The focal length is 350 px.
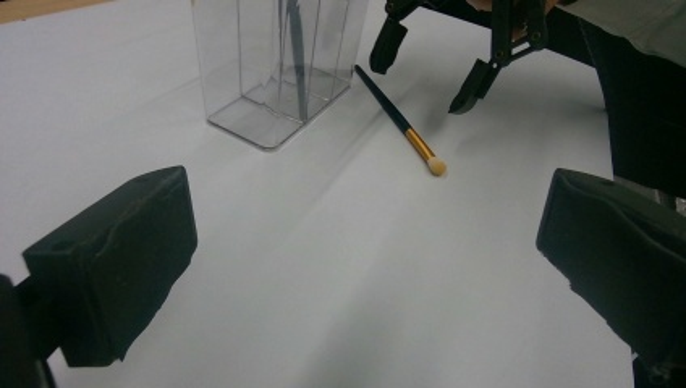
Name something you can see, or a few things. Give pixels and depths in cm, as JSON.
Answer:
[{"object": "loose brush", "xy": [402, 123], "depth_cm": 28.3}]

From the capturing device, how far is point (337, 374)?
5.83 inches

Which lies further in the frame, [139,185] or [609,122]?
[609,122]

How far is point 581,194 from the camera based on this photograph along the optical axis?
70mm

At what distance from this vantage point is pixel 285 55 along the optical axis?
0.199 meters

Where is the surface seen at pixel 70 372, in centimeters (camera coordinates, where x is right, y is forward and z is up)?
(-9.8, 12.5, -6.4)

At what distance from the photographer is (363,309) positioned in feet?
0.561

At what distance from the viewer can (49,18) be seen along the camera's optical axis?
0.318 meters

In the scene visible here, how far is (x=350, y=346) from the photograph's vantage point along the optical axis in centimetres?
15.7

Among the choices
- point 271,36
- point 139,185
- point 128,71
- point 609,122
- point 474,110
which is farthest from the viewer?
point 609,122

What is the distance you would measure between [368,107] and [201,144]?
5.56 inches

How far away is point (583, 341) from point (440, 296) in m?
0.075

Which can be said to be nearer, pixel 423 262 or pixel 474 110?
pixel 423 262

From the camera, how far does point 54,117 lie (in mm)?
231

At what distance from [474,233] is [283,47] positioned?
0.158 metres

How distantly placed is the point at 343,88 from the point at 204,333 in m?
0.228

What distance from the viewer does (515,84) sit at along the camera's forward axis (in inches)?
15.34

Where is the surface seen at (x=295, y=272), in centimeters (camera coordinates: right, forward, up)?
(-2.4, 17.9, -4.0)
